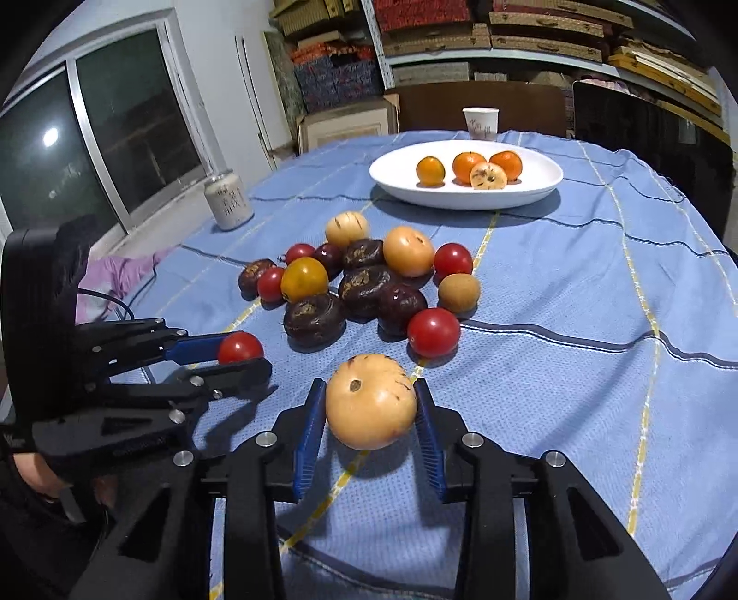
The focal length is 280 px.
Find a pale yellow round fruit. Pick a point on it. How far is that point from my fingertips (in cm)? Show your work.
Where the fingertips would meet: pixel (373, 393), depth ≈ 12.9 cm
Pale yellow round fruit: pixel (371, 409), depth ≈ 10.1 cm
Forward = object depth - fingertip depth = 10.1 - 12.9 = -2.8 cm
Right of the fingertips ≈ -0.1 cm
Down from the fingertips ≈ -0.2 cm
Straight-line distance = sqrt(forward^2 + right^2 + down^2) = sqrt((-2.8)^2 + (-0.1)^2 + (-0.2)^2) = 2.8 cm
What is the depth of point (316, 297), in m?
0.198
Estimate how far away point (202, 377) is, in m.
0.126
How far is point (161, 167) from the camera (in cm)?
98.3
